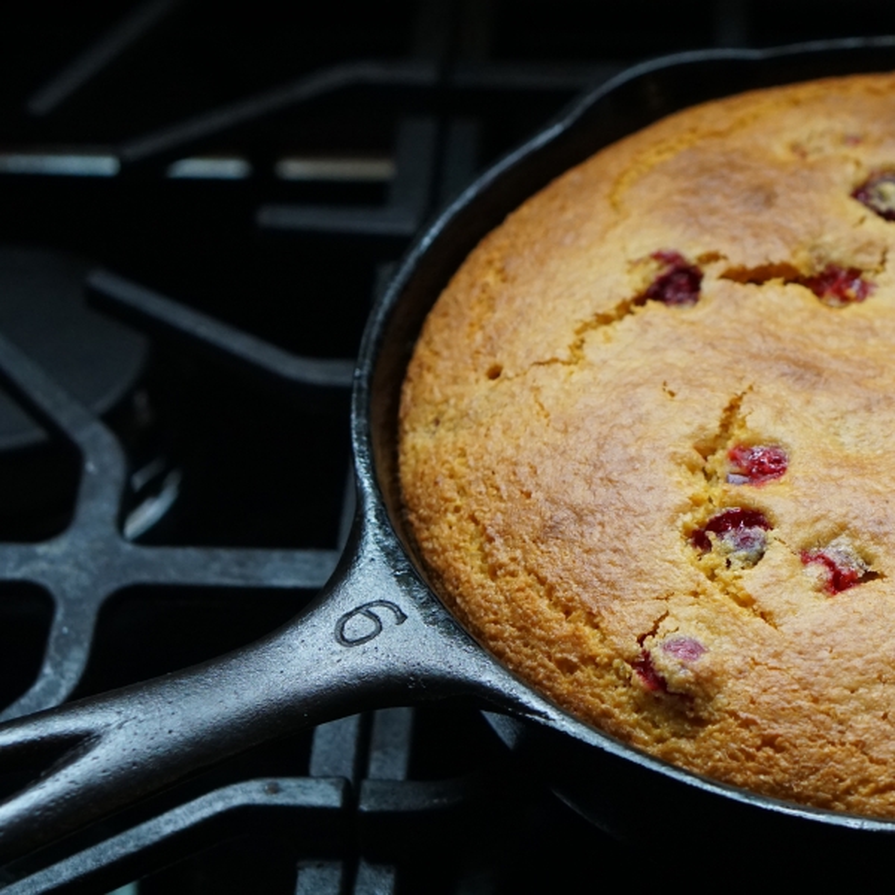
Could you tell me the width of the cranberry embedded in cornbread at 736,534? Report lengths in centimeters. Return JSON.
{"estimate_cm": 1.5}
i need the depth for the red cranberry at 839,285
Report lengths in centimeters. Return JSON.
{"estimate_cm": 42.7}
